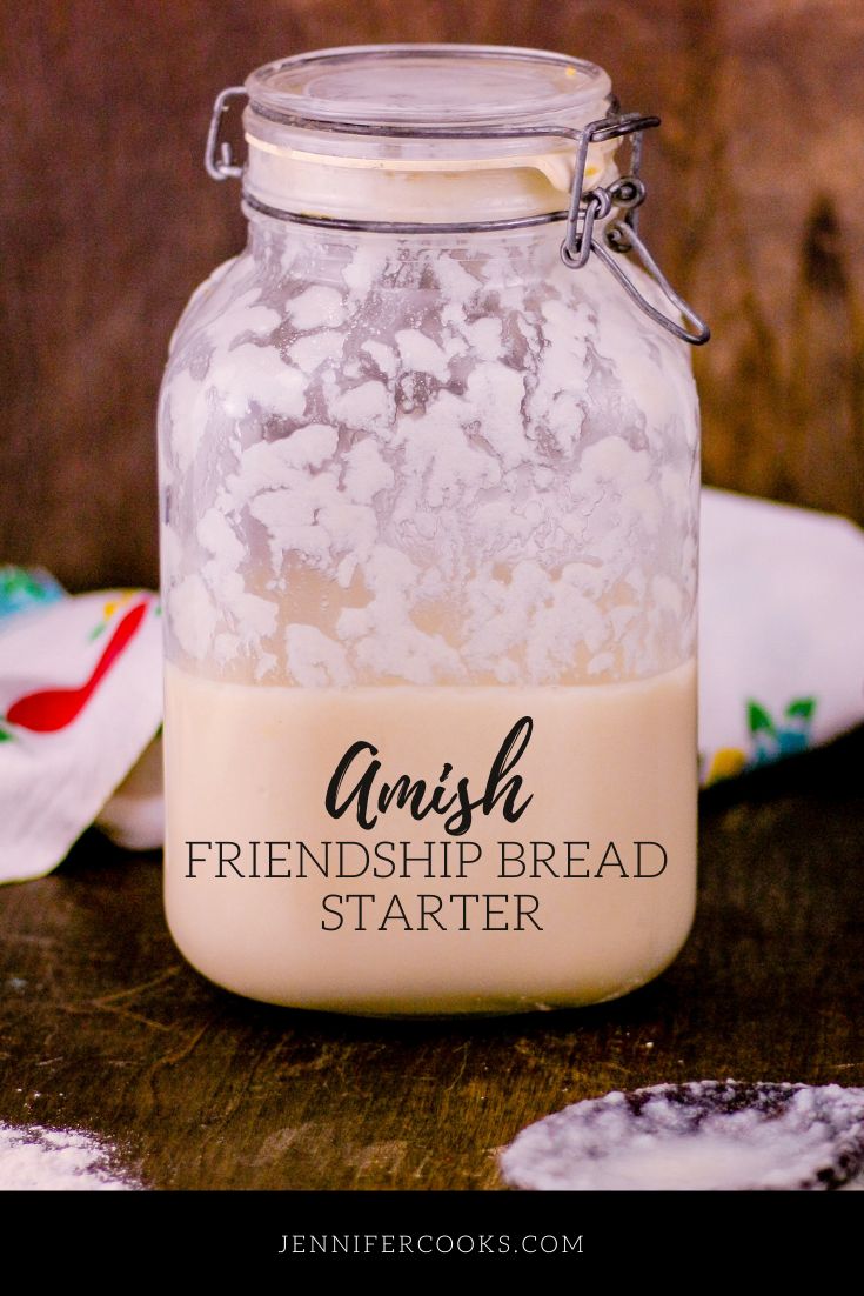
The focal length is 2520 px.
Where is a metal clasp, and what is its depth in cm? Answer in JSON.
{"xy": [578, 199], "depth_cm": 62.8}
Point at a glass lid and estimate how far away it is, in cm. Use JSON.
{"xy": [430, 86], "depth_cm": 66.3}
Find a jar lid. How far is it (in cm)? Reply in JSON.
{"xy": [407, 122], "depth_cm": 62.4}
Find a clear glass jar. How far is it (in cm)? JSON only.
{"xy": [424, 559], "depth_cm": 64.0}
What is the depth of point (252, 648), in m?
0.65
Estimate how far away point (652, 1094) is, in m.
0.64
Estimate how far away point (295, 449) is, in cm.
63.6
